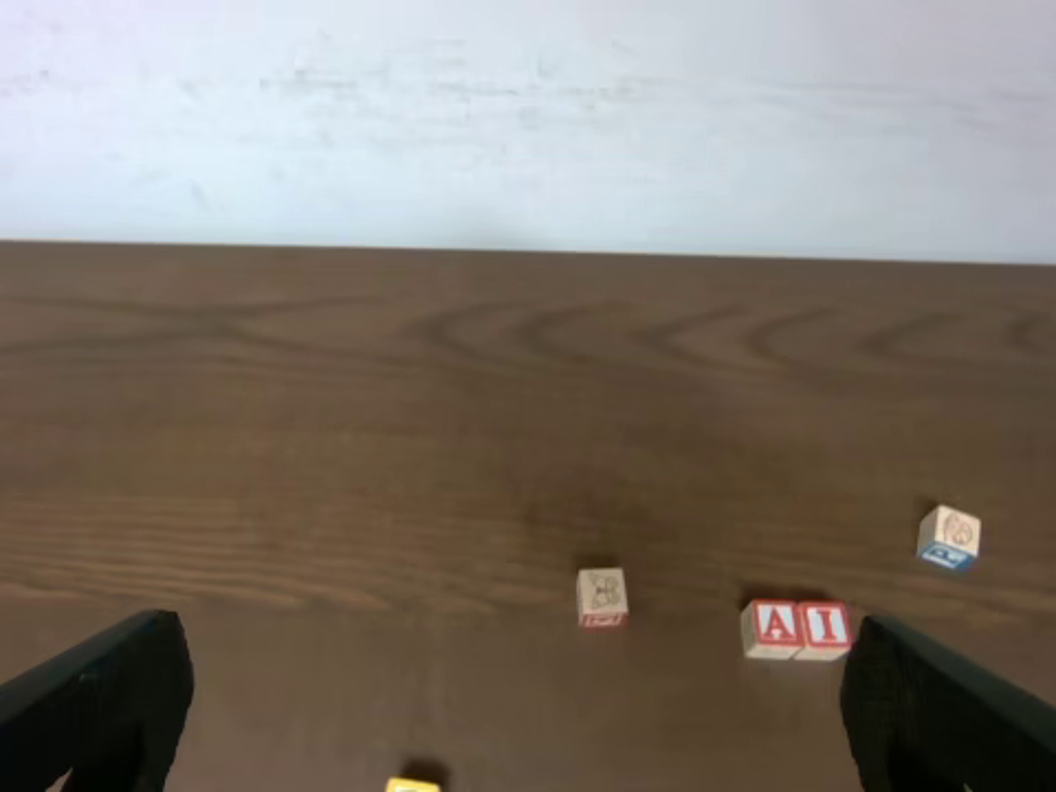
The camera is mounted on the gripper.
Guess how far the red-white block at (x=773, y=641) is from the lens. Give it in mm. Format: JSON
Answer:
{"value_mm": 461}
Before the grasp: does the red-white block at (x=773, y=641) fit within a 60 mm grip aperture? Format: JSON
Answer:
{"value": true}
